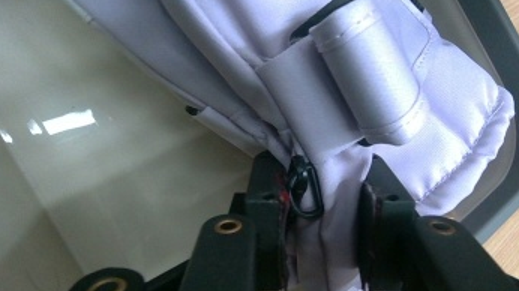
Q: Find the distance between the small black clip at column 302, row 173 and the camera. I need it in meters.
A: Approximately 0.084 meters
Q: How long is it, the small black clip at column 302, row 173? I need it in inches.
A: Approximately 0.6 inches
